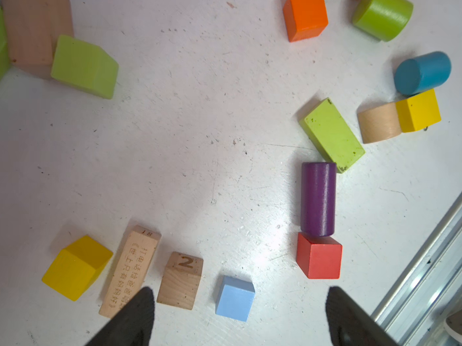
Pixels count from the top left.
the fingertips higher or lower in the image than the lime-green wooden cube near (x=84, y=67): lower
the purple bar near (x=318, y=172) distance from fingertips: 0.123 metres
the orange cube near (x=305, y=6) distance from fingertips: 0.207 metres
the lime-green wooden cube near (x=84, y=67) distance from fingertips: 0.177 metres
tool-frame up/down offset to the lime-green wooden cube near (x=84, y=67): up: 0.082 metres
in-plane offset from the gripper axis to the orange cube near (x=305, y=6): right: 0.054 metres, up: 0.124 metres
